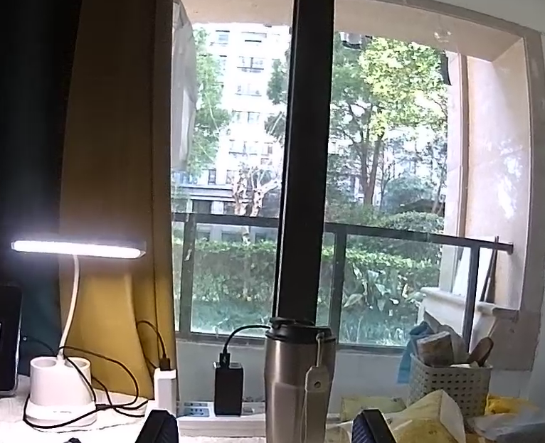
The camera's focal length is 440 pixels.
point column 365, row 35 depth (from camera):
91.9 inches
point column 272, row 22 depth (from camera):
67.6 inches
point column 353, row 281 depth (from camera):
95.2 inches
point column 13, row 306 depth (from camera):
23.8 inches
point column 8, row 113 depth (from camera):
23.8 inches
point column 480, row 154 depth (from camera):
103.2 inches
